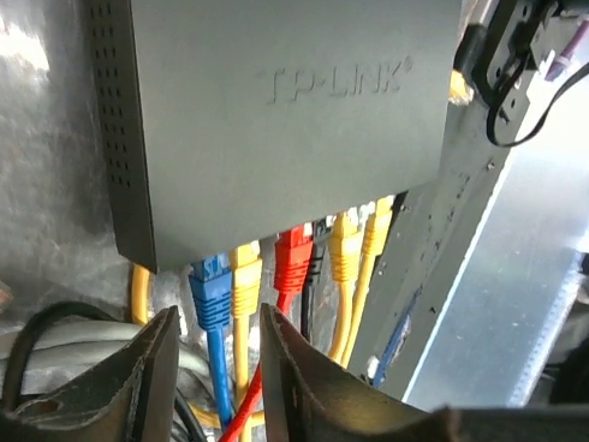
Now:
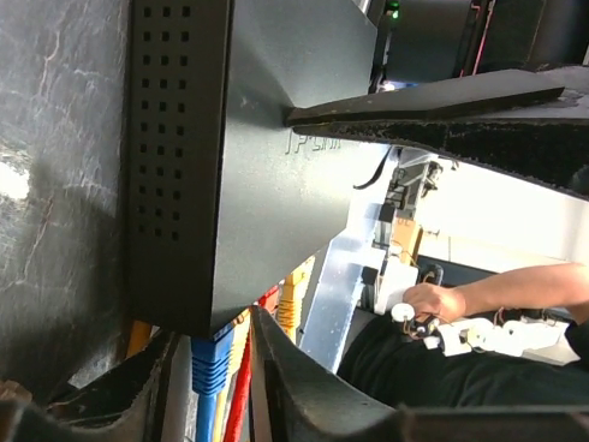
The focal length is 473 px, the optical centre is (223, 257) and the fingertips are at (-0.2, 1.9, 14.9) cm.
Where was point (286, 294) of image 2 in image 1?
[334, 247]
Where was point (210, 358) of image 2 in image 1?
[202, 295]
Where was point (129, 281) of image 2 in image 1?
[112, 216]
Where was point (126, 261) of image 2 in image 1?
[110, 200]
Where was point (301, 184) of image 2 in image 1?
[310, 133]
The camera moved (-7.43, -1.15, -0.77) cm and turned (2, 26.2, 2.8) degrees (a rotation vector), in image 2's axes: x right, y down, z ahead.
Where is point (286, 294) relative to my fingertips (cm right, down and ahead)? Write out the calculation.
In image 1: (334, 247)
Lens distortion: small
Corrected for the turn = (334, 247) rotated by (-2, -26.2, -2.8) degrees = (114, 264)
Disparity in x = 114 − 286 = -172 px
Pixels from centre = 114 − 223 = -109 px
Depth = (focal length × move right − pixels from centre × move ahead) / disparity = (473 × (-7.43) − (-109) × (-0.77)) / (-172) = (-3514.39 − 83.93) / (-172) = -3598.32 / (-172) = 20.9 cm
Right of the camera = (x − centre x) × depth / focal length = (286 − 223) × 20.9 / 473 = 2.8 cm
Down from the camera = (y − centre y) × depth / focal length = (294 − 257) × 20.9 / 473 = 1.6 cm
Offset = (right, down, depth) − fingertips = (2.8, 1.6, 20.9) − (-0.2, 1.9, 14.9) = (3.0, -0.3, 6.0) cm
Between the fingers? no
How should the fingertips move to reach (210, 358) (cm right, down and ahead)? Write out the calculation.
In image 1: (202, 295)
Lens distortion: small
Corrected for the turn = (202, 295) rotated by (-2, -26.2, -2.8) degrees = (-34, 325)
Disparity in x = -34 − 210 = -244 px
Pixels from centre = -34 − 223 = -257 px
Depth = (focal length × move right − pixels from centre × move ahead) / disparity = (473 × (-7.43) − (-257) × (-0.77)) / (-244) = (-3514.39 − 197.89) / (-244) = -3712.28 / (-244) = 15.2 cm
Right of the camera = (x − centre x) × depth / focal length = (210 − 223) × 15.2 / 473 = -0.4 cm
Down from the camera = (y − centre y) × depth / focal length = (358 − 257) × 15.2 / 473 = 3.2 cm
Offset = (right, down, depth) − fingertips = (-0.4, 3.2, 15.2) − (-0.2, 1.9, 14.9) = (-0.2, 1.3, 0.3) cm
Between the fingers? maybe
